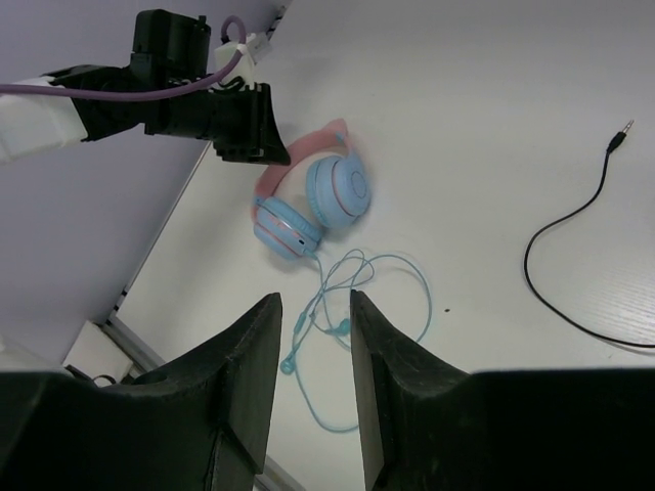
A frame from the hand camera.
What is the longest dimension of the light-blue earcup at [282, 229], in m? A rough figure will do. 0.09 m.
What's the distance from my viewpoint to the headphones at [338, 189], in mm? 460 mm.
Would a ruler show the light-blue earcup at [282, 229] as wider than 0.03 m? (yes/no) Yes.
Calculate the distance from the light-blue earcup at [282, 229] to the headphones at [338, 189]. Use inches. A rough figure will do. 3 in.
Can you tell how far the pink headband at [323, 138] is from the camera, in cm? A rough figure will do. 58 cm.
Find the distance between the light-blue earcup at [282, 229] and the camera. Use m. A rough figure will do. 0.48 m.
